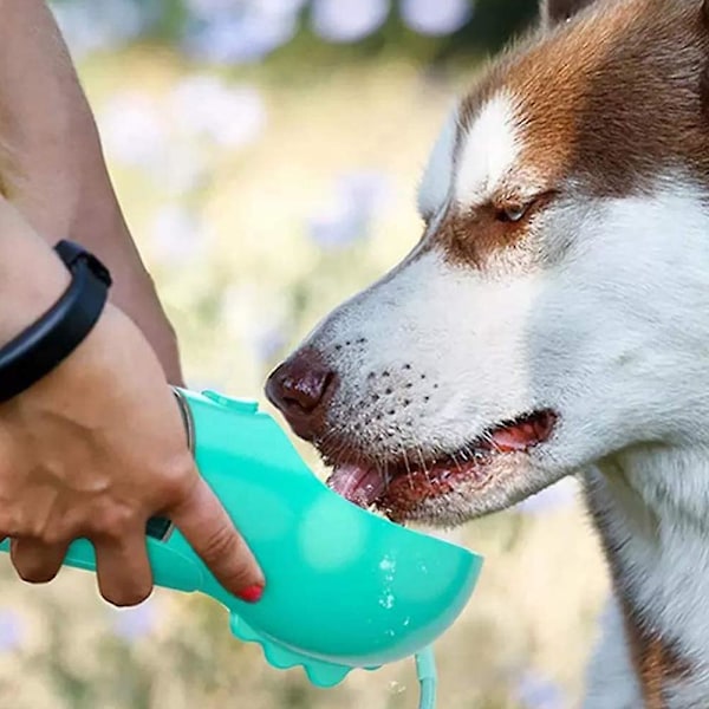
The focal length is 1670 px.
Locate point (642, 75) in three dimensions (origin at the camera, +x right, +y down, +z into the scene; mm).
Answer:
(352, -342, 2039)

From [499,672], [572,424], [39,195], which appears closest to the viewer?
[572,424]

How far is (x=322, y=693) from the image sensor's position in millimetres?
3363

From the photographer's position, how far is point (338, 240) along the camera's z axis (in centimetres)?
378

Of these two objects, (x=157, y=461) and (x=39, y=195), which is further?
(x=39, y=195)

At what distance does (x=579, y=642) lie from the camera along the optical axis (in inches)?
137

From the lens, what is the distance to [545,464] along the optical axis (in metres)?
1.96

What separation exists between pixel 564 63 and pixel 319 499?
0.70 meters

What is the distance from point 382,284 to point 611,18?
459 mm

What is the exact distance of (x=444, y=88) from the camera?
386 centimetres

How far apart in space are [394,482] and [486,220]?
1.11 ft

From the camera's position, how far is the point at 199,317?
3.78 m

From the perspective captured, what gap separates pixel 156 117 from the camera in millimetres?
3967

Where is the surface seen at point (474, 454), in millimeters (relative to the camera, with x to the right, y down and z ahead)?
(142, 118, 1967)

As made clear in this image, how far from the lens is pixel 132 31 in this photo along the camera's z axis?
3959mm

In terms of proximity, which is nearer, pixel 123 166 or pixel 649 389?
pixel 649 389

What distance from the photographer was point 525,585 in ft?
11.5

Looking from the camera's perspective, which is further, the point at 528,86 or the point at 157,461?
the point at 528,86

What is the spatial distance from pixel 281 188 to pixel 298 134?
14cm

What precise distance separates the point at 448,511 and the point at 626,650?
500mm

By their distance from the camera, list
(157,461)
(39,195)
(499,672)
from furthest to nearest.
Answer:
(499,672) > (39,195) > (157,461)

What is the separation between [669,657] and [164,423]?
98cm

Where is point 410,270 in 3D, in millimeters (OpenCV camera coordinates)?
(70, -105, 2066)
